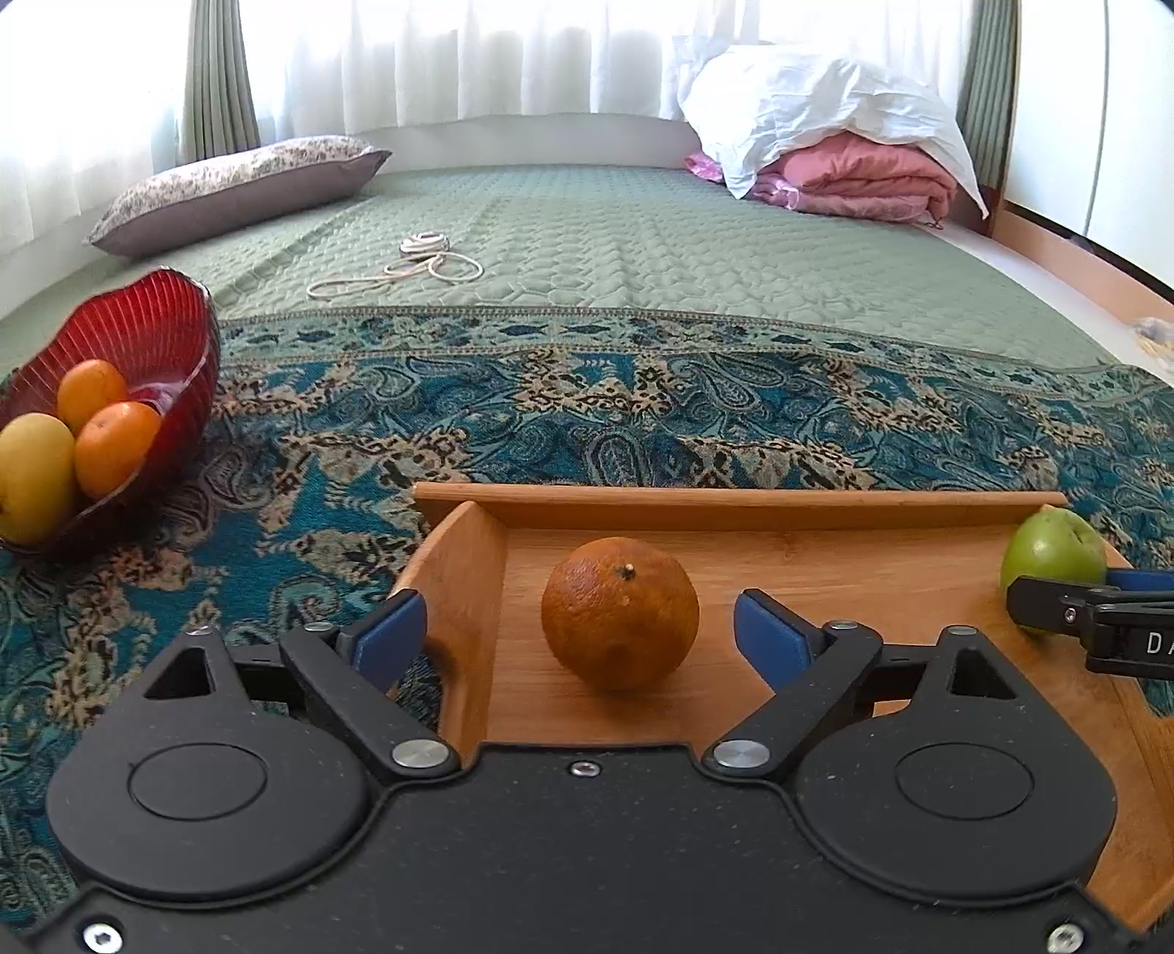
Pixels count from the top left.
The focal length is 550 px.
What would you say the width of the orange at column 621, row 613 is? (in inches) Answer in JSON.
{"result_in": 2.0}

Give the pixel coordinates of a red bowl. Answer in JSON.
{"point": [147, 346]}

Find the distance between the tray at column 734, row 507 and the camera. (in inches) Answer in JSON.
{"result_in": 9.4}

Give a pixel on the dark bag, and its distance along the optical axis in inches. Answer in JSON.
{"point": null, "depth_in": null}

